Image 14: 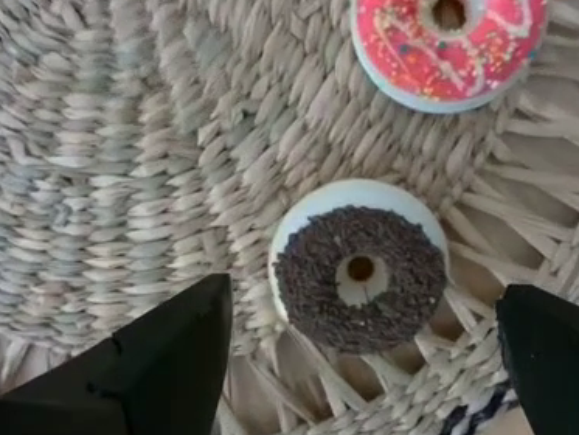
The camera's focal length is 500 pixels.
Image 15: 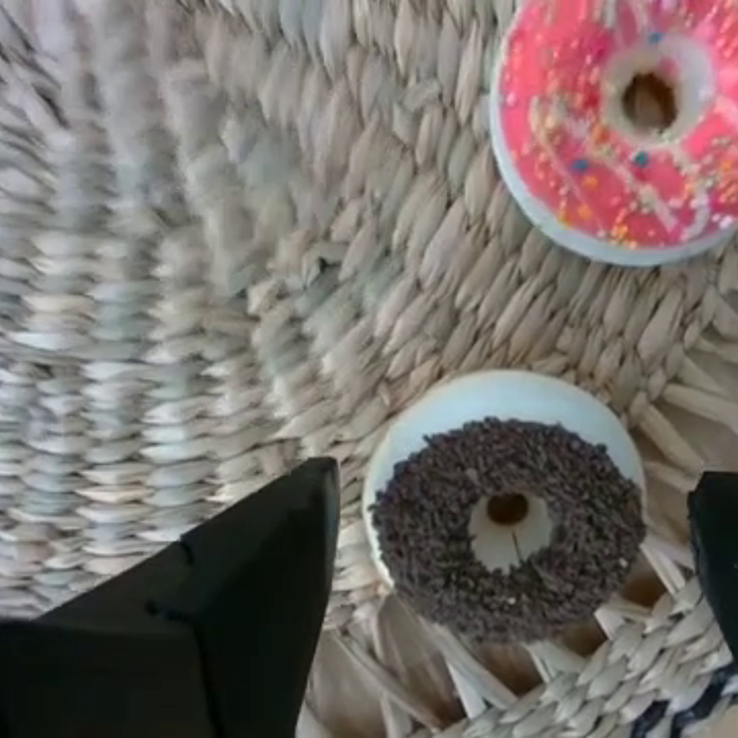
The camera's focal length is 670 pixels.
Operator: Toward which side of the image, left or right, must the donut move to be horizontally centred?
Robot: Left.
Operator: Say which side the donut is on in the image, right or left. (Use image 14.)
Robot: Right.
